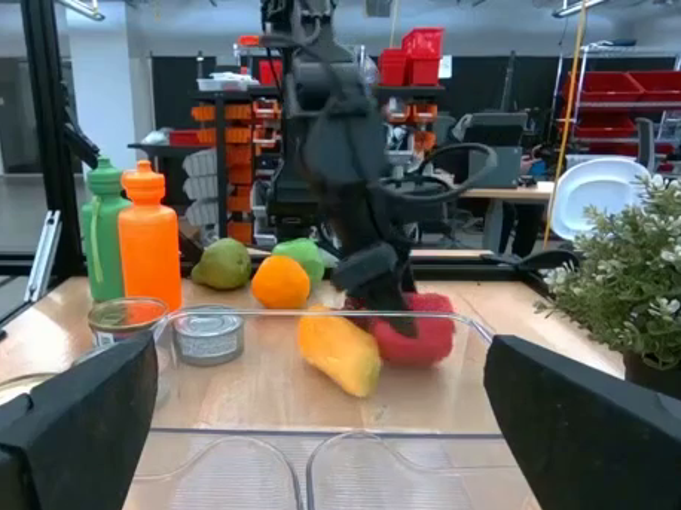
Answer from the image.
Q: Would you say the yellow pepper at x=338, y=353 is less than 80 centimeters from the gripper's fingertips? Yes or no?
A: yes
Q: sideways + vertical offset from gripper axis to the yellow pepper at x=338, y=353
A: right 5.0 centimeters and down 17.4 centimeters
